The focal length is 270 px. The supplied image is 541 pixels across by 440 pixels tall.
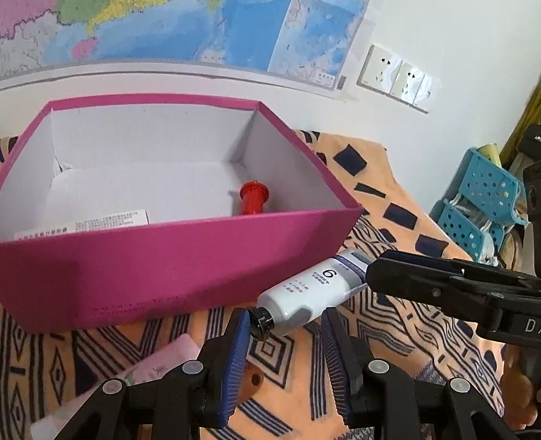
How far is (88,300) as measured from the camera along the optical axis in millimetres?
153

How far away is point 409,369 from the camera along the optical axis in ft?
0.704

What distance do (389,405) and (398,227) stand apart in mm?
407

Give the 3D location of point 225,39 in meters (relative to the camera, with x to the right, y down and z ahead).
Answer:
(-0.066, -0.255, 0.323)

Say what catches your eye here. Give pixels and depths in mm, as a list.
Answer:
- pink box [161, 270]: 165 mm

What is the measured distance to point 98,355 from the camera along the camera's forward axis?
15.9cm

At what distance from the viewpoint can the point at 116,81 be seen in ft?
0.982

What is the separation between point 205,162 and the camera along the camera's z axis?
1.297 feet

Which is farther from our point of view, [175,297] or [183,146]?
[183,146]

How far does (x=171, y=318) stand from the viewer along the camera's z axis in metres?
0.209

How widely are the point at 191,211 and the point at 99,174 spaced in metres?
0.146

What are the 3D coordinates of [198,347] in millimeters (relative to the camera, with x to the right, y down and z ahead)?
(-57, 96, 189)

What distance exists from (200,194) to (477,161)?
86.6 cm

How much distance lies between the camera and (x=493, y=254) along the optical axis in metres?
0.770

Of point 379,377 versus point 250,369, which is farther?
point 250,369

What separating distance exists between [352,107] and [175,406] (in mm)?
531

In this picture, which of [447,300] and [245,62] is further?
[245,62]

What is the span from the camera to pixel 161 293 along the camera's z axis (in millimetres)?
181
